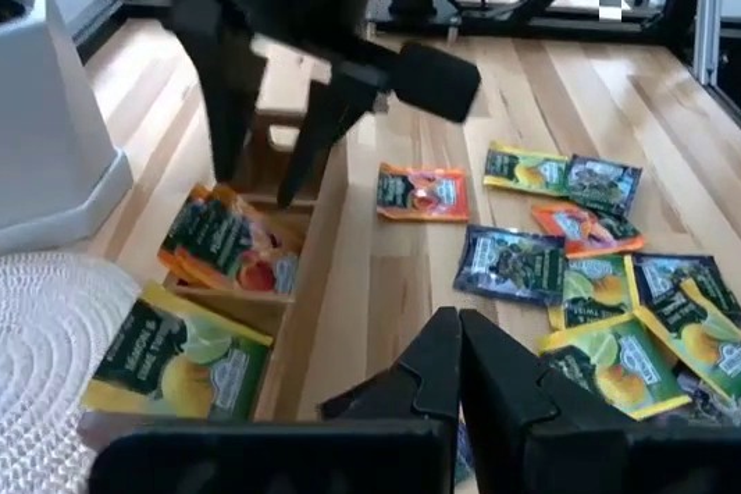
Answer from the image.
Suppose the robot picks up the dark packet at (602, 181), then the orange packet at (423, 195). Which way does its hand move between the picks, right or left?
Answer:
left
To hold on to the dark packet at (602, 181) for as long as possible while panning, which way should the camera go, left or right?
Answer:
right
